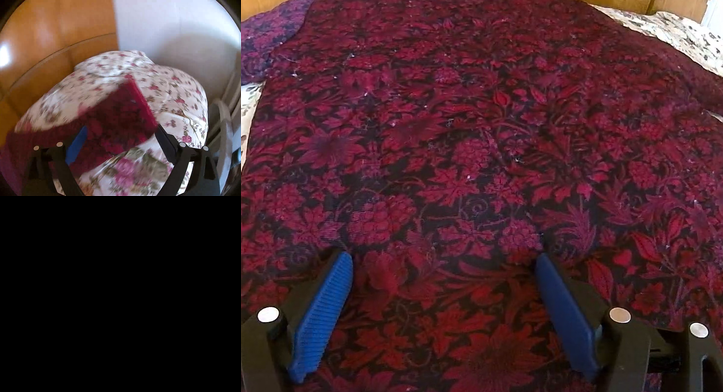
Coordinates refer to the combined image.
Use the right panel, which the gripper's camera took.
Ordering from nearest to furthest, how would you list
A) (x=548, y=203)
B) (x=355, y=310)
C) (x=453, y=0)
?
(x=355, y=310), (x=548, y=203), (x=453, y=0)

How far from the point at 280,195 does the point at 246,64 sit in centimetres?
13.4

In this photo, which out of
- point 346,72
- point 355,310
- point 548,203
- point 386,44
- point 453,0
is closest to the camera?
point 355,310

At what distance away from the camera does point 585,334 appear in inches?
2.82

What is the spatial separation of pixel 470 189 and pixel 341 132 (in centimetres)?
7.0

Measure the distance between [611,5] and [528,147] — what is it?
0.651 meters

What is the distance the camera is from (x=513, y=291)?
10.3cm

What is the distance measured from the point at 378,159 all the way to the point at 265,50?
14.8 centimetres

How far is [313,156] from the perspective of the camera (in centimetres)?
12.1

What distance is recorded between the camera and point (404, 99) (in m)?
0.155

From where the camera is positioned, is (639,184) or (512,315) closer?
(512,315)

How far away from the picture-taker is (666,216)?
0.132 m

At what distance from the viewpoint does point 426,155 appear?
0.133 m

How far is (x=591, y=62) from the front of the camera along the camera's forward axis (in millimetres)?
231

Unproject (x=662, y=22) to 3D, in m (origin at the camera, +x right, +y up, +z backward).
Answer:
(0.466, 0.409, -0.549)

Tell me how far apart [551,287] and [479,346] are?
31 mm

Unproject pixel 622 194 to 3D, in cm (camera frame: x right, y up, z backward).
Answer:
(6.9, 0.0, -13.6)

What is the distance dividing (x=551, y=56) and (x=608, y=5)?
52.6 centimetres

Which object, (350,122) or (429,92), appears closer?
(350,122)

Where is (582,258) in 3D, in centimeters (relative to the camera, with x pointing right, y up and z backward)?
(4.0, -2.5, -11.4)

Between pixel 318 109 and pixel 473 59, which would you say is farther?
pixel 473 59

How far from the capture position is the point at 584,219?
12.4cm

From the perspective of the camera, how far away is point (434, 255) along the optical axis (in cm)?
10.5
